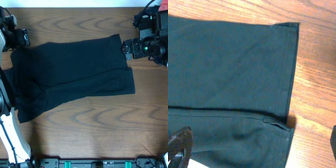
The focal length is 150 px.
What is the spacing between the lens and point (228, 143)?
293mm

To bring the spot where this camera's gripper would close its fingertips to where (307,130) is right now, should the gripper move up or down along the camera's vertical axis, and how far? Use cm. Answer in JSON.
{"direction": "down", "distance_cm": 4.9}

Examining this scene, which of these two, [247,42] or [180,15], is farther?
[180,15]

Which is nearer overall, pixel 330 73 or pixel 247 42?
pixel 330 73

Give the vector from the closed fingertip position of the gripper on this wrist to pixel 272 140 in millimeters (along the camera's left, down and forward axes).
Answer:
(-33, 69, 182)

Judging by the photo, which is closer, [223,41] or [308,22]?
[308,22]

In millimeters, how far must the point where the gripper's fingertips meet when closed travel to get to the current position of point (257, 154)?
208

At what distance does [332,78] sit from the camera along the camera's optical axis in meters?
0.267

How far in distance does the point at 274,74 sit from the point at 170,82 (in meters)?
0.229

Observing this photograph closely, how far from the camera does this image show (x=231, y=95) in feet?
1.001

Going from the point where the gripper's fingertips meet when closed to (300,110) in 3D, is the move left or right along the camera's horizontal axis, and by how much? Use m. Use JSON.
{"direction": "right", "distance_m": 0.084}

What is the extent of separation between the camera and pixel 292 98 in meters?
0.279

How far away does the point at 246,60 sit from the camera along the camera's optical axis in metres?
0.308

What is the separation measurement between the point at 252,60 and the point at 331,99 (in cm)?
16.6

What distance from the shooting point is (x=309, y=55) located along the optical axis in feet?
0.922

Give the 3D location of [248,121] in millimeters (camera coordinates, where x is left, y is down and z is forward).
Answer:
(6, 71, 291)

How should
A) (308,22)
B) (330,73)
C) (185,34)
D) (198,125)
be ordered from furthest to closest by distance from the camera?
(185,34)
(198,125)
(308,22)
(330,73)

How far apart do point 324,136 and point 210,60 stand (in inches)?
10.44

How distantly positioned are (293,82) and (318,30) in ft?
0.369

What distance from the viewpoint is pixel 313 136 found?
0.262 m

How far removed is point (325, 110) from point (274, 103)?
92 mm

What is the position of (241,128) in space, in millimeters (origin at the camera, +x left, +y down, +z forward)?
(20, 85, 292)

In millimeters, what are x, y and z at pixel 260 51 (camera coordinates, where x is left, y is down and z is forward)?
(-17, -65, 304)

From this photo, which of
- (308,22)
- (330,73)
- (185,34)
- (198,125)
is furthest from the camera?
(185,34)

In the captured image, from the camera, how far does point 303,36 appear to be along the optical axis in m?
0.288

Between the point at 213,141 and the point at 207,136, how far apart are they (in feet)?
0.058

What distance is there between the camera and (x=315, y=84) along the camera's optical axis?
0.272 metres
